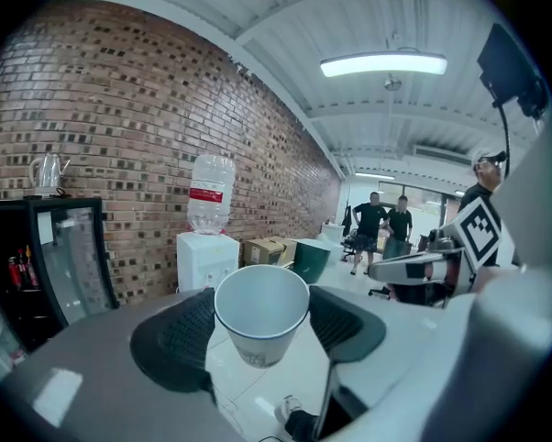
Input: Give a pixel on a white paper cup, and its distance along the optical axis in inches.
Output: (261, 303), 4.1 in
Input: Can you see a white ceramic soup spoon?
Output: No.
